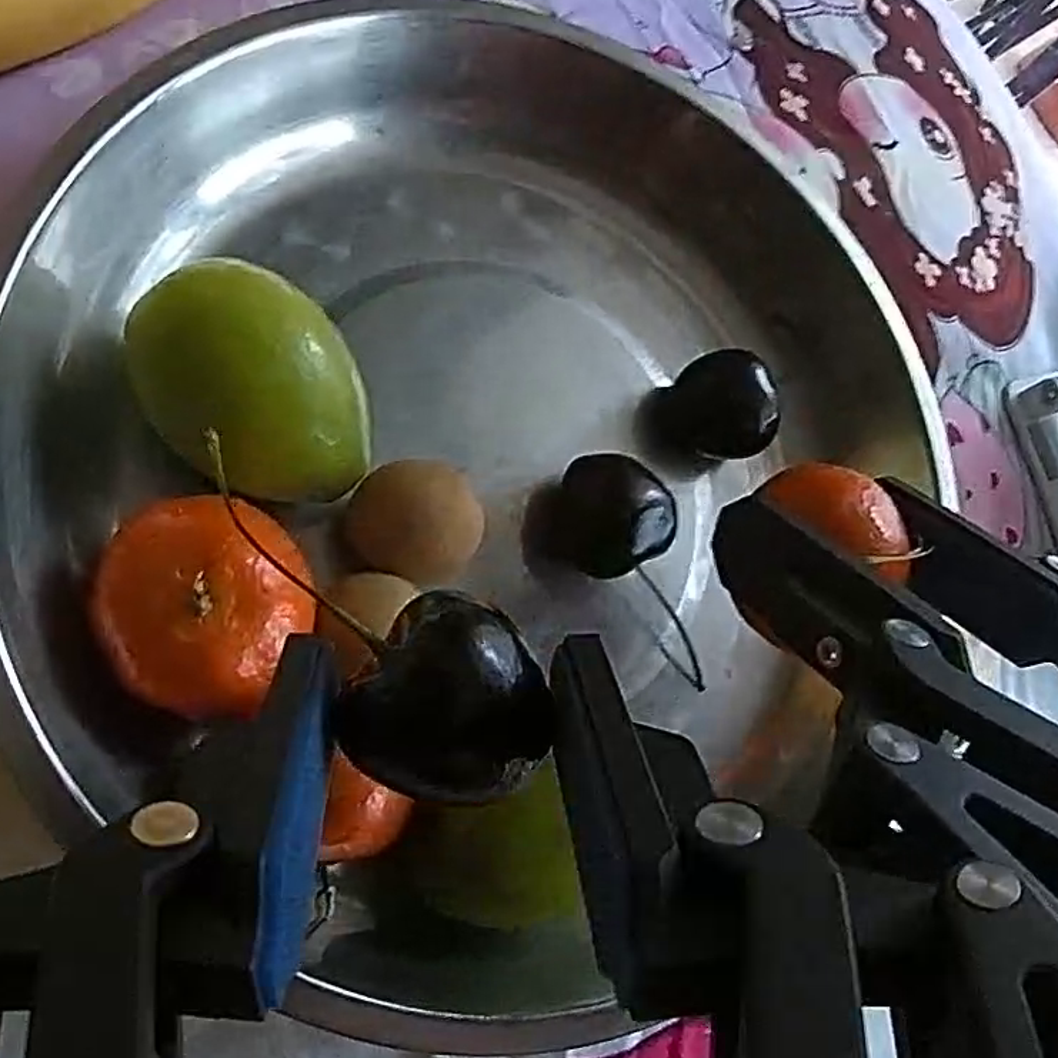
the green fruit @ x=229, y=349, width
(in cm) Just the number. 4
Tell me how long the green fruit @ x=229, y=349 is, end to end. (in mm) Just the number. 55
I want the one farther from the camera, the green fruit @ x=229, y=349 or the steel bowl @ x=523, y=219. steel bowl
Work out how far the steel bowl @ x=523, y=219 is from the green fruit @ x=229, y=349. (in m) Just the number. 0.10
